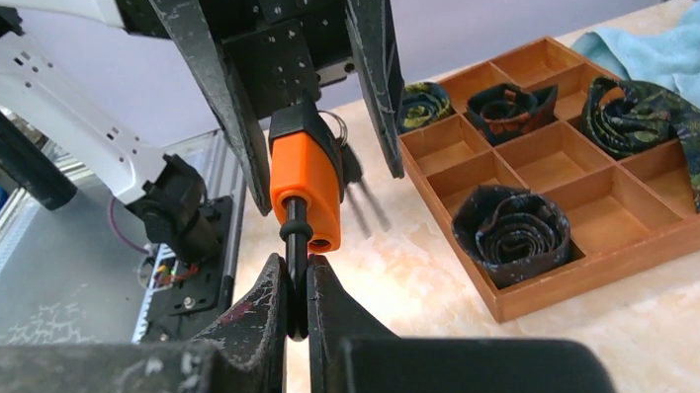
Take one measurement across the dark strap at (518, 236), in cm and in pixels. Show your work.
True span ≈ 9.5 cm
Opposite edges: (475, 190), (549, 270)
Apparent span = √((549 − 475)² + (270 − 190)²) = 109 px
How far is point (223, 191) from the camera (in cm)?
69.6
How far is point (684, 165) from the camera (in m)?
0.431
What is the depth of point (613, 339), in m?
0.358
